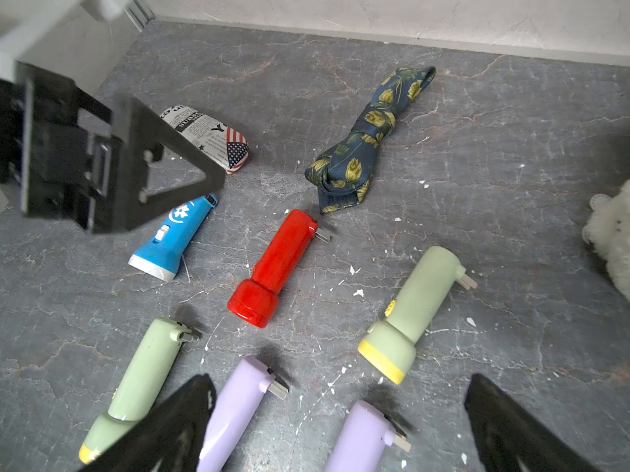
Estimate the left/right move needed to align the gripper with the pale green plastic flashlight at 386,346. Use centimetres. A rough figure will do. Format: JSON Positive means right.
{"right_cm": 4}

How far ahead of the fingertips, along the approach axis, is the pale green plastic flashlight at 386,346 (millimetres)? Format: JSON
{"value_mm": 96}

